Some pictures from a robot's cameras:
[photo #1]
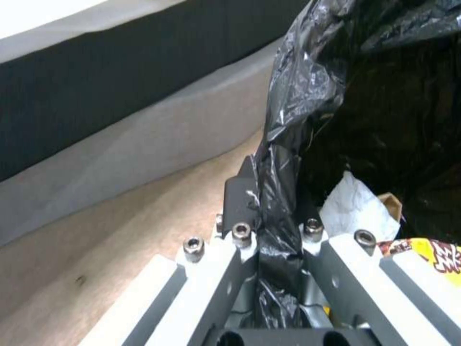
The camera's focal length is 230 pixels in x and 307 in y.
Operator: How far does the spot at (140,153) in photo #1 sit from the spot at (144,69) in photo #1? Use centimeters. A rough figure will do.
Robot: 15
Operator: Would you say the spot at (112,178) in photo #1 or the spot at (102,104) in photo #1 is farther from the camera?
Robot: spot at (112,178) in photo #1
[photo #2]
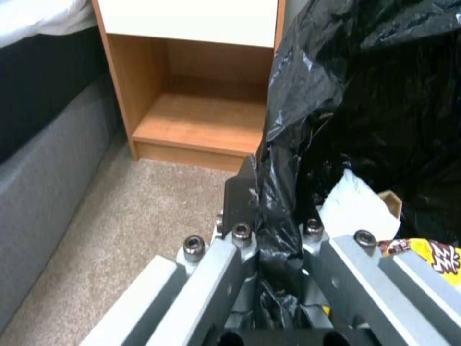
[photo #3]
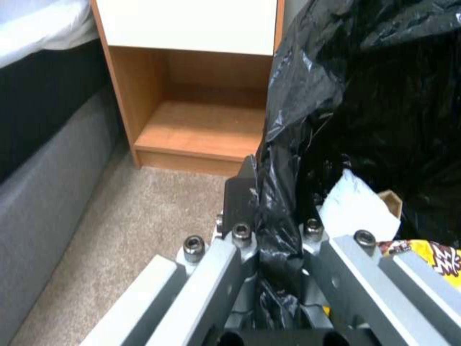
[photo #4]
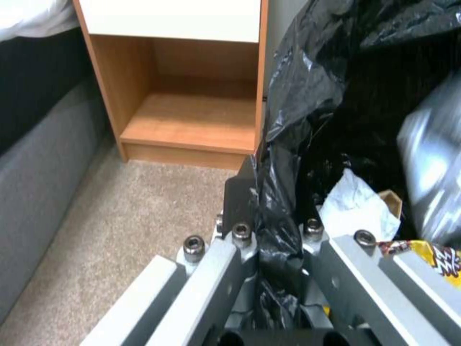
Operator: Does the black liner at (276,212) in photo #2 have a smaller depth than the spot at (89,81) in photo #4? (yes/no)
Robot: yes
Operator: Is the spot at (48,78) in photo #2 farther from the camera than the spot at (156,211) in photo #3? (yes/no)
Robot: no
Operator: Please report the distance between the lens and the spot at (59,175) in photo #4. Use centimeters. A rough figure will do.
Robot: 51
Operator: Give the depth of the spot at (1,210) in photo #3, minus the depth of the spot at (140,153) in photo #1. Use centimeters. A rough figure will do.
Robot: -14
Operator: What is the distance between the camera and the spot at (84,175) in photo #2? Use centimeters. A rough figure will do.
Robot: 56
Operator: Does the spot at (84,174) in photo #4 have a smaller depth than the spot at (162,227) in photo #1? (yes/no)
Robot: no
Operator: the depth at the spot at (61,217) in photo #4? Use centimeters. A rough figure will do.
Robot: 53
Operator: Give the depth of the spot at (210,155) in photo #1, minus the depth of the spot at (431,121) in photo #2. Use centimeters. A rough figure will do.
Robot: 40
